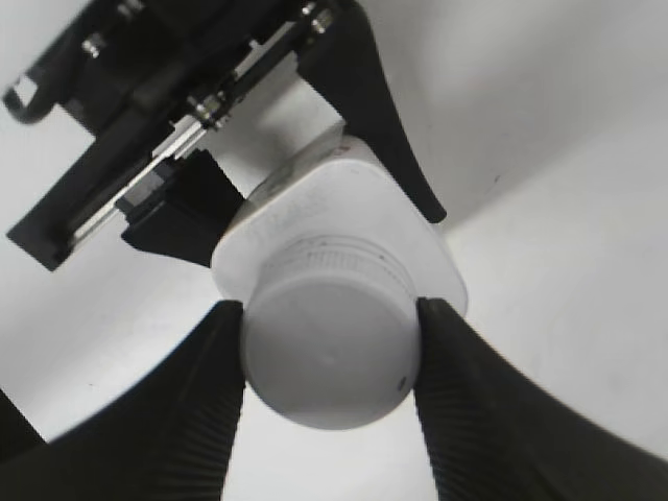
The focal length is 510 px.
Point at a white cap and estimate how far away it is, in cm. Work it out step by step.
Location: (330, 338)
Opposite edges: (326, 428), (337, 237)
Span in the image = √((337 - 326)² + (428 - 237)²) = 191 px
Actual span ≈ 4.3 cm
Distance = focal length · actual span / span in the image = 510 · 4.3 / 191 = 11.5 cm
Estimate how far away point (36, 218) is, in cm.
16.6
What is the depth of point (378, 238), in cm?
12.7
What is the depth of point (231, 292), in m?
0.137
